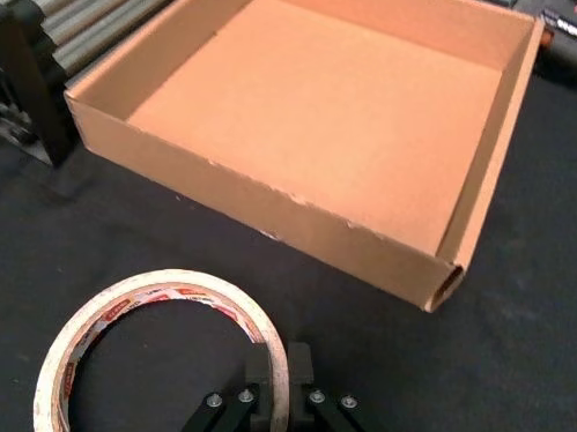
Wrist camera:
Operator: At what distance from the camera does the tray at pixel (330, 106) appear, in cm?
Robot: 27.9cm
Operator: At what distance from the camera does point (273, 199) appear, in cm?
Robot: 19.8cm
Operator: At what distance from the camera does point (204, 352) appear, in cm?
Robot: 18.6cm
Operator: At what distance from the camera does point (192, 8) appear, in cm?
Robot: 28.1cm
